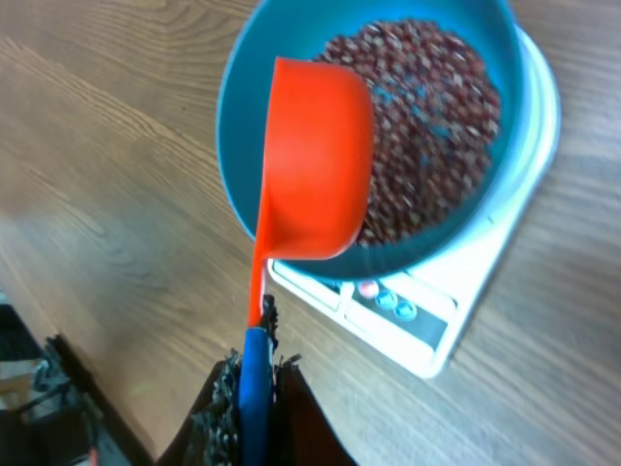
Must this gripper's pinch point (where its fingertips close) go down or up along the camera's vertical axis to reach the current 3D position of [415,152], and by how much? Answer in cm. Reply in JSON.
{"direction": "up", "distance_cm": 8.0}

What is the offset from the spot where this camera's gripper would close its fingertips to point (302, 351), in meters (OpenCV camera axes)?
(0.001, 0.066, 0.261)

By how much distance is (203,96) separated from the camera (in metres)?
0.405

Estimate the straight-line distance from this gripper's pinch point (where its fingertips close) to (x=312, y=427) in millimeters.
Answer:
32

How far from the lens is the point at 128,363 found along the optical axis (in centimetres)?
50.0

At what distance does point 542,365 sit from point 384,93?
0.186m

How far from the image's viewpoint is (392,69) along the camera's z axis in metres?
0.247

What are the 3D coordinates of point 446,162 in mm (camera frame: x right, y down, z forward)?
(73, -38, 235)

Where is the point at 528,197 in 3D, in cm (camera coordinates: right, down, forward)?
(12.8, -2.1, 26.0)

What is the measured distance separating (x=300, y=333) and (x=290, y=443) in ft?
0.983

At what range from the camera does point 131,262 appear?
0.485m

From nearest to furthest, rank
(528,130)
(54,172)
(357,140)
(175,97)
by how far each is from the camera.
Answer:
(357,140), (528,130), (175,97), (54,172)

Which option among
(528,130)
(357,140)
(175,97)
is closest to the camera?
(357,140)

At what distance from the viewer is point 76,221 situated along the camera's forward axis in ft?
1.818

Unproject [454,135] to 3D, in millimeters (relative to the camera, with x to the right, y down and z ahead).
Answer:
(77, -52, 233)

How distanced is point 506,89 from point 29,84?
0.697 metres

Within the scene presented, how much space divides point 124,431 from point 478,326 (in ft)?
1.467

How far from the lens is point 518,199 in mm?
242

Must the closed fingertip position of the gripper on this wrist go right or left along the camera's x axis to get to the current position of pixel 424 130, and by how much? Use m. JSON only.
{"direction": "right", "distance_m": 0.073}

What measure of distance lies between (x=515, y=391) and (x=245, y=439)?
0.833ft

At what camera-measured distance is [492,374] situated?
27.6 centimetres

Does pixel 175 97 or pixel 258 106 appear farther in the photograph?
pixel 175 97

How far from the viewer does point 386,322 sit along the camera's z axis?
29.5 centimetres

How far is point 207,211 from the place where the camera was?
409 millimetres

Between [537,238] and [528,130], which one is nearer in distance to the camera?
[528,130]

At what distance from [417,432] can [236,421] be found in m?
0.277

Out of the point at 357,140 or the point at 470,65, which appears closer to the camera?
the point at 357,140
